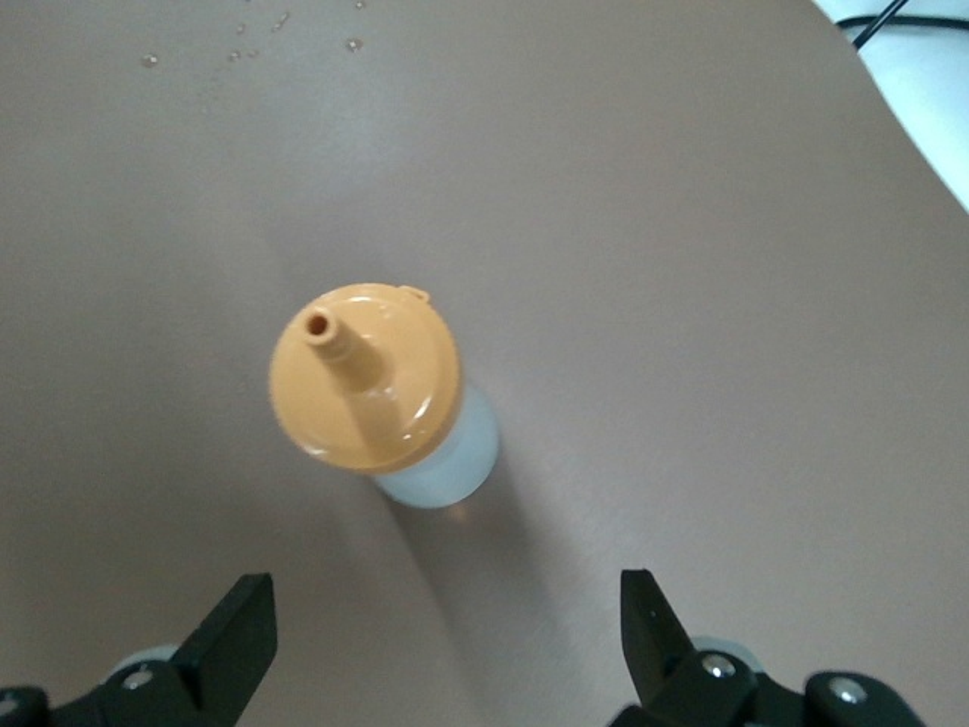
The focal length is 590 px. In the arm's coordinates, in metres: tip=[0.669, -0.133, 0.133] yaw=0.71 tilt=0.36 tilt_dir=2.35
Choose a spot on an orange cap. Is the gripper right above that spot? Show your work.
Orange cap: pixel (365, 370)
Going straight down, the gripper lands at: (473, 548)
Offset right in the image ≈ -0.022 m
Offset up in the image ≈ 0.056 m
Image right, in the arm's axes = (cos(yaw), sin(yaw)) = (cos(0.71), sin(0.71)) = (0.758, 0.652)
Image up, in the arm's axes = (-sin(yaw), cos(yaw)) = (-0.652, 0.758)
Move = offset right × image right + offset up × image up = -0.022 × (0.758, 0.652) + 0.056 × (-0.652, 0.758) = (-0.053, 0.028) m
Goal = tip + move = (0.669, -0.133) + (-0.053, 0.028) = (0.616, -0.105) m
Length of the move = √((-0.053)² + 0.028²) = 0.060 m
Lined up (within 0.02 m)? 0.060 ≥ 0.02, so no
